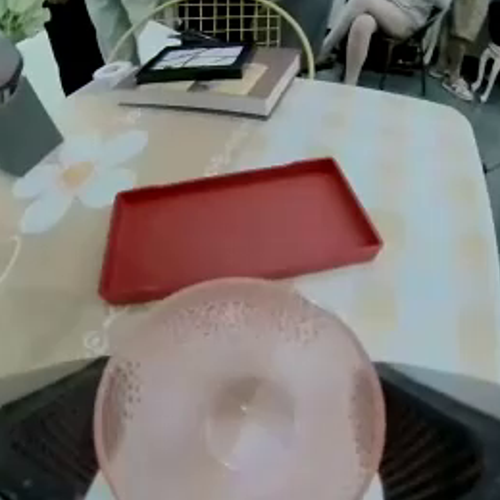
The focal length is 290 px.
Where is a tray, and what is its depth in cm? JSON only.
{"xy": [237, 227], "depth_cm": 22.2}
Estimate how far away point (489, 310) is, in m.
0.158
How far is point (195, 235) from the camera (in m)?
0.221
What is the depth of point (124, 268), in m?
0.206
